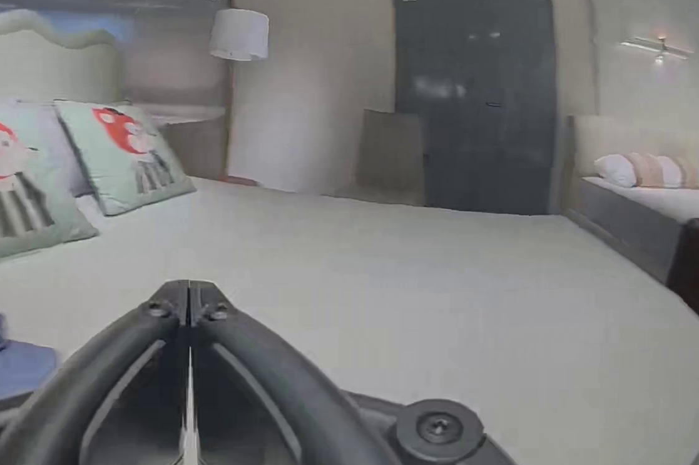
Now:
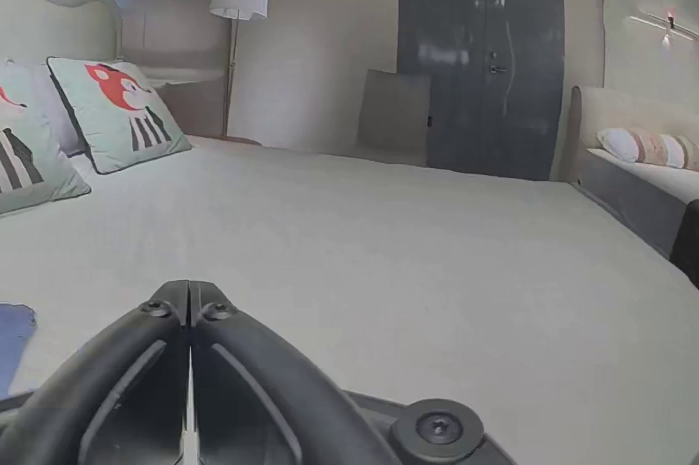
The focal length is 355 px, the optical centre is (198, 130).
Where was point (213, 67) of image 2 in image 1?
[214, 106]
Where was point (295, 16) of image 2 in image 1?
[293, 56]
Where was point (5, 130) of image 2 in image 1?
[18, 174]
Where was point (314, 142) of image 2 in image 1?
[313, 182]
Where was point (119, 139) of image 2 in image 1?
[125, 182]
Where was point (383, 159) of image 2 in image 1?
[380, 196]
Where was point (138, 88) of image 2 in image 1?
[143, 131]
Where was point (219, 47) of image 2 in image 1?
[219, 86]
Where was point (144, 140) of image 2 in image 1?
[149, 183]
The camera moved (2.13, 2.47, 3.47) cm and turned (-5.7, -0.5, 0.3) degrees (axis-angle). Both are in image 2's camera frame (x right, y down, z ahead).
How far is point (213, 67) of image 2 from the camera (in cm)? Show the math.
In image 1: (214, 106)
Lens distortion: small
With the camera's turn undone = (214, 106) rotated by (5.7, 0.5, -0.3) degrees = (217, 70)
Parallax in x = 217 - 213 = 4 px, too small to triangulate
Depth ≈ 271.3 cm
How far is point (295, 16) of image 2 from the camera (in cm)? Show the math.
In image 1: (293, 56)
Lens distortion: small
With the camera's turn undone = (293, 56) rotated by (5.7, 0.5, -0.3) degrees = (298, 17)
Parallax in x = 298 - 295 = 3 px, too small to triangulate
Depth ≈ 269.0 cm
